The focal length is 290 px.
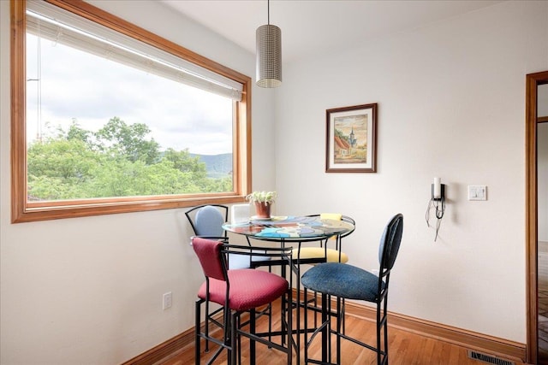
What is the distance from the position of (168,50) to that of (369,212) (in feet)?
7.31

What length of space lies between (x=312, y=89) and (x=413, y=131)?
114cm

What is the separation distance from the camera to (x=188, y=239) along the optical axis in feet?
7.68

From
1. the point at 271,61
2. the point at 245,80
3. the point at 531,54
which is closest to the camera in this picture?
the point at 271,61

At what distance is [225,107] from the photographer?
289 centimetres

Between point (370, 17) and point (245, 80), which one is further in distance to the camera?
point (245, 80)

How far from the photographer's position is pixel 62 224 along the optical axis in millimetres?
1613

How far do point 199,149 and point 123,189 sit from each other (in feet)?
2.57

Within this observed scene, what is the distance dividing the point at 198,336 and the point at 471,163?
2359 mm

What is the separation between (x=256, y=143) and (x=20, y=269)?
7.03 feet

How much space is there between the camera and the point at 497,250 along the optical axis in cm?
222

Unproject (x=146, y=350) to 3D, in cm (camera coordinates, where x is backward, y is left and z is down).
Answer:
(-202, 89, 118)

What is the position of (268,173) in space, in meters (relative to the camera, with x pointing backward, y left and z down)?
(-3.27, 0.06, -0.10)

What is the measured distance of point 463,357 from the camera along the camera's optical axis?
2150 mm

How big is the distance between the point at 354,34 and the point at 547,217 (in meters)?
5.56

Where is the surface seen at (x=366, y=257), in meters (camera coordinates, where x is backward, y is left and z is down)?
(-2.79, -0.89, 0.73)

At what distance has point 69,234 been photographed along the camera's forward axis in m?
1.64

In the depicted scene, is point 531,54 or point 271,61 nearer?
point 271,61

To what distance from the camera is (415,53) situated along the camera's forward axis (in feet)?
8.27

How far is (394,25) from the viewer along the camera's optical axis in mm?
2463

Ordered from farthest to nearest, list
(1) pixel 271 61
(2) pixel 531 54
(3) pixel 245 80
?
(3) pixel 245 80 → (2) pixel 531 54 → (1) pixel 271 61

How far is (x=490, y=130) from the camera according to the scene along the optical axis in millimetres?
2227
